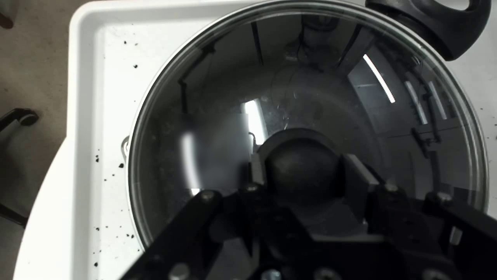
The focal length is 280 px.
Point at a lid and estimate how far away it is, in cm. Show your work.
Position in the image: (309, 64)
Edges: (132, 132), (464, 95)
Size in pixels = sqrt((464 - 132)^2 + (132 - 95)^2) = 334 px
Real size: about 23.1 cm
Depth = focal length * real size / size in pixels = 280 * 23.1 / 334 = 19.4 cm
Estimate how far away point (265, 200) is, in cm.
11.6
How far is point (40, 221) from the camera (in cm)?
34.2
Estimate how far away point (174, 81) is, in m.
0.215
